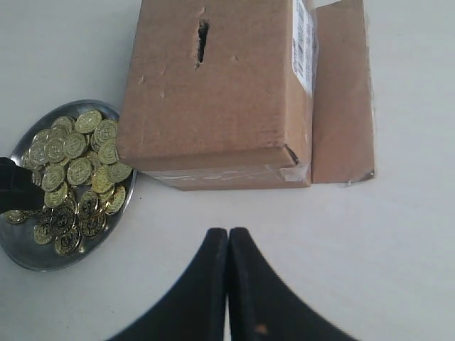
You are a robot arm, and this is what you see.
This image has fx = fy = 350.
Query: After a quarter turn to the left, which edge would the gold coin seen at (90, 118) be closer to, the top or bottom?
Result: bottom
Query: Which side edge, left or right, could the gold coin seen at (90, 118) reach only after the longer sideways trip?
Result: right
